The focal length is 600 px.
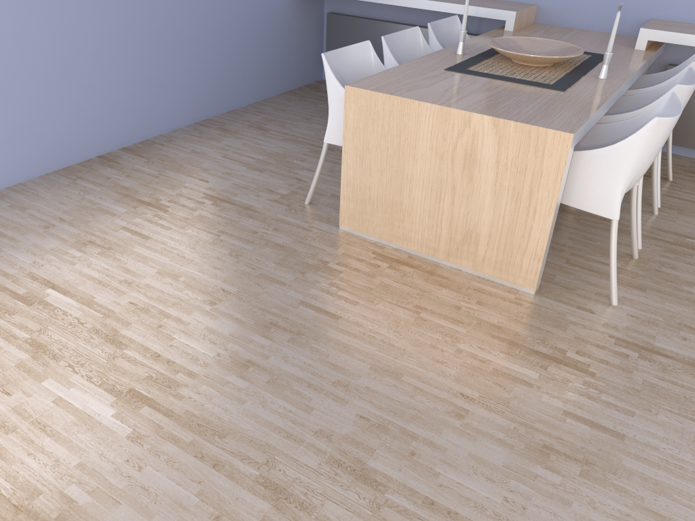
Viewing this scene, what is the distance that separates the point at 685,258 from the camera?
2924mm

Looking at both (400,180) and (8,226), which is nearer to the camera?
(400,180)

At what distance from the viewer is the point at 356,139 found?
2.74m

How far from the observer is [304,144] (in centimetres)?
404

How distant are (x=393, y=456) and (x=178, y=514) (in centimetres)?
63

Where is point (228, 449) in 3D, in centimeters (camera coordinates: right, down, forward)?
(-36, 56, 180)

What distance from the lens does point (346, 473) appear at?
1741mm

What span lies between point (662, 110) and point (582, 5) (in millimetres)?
1934

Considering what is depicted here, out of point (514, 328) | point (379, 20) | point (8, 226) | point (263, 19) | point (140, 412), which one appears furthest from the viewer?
point (379, 20)

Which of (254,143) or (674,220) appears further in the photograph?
(254,143)

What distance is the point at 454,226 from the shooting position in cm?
266

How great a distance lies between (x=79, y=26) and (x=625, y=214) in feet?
10.5

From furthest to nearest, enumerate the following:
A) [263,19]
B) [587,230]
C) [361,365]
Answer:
[263,19] > [587,230] > [361,365]

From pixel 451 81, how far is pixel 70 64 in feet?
6.98

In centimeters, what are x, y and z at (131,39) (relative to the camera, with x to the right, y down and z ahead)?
(-131, -134, 365)

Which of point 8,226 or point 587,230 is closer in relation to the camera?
point 8,226

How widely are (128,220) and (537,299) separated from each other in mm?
1991

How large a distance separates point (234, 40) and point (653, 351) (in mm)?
3491

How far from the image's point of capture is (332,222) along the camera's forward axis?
3.09 m

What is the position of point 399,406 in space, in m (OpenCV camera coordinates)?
(0.17, 0.48, 1.98)

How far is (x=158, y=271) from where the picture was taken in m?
2.62

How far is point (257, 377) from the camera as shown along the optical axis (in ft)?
6.80

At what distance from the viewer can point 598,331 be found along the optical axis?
2.38 metres
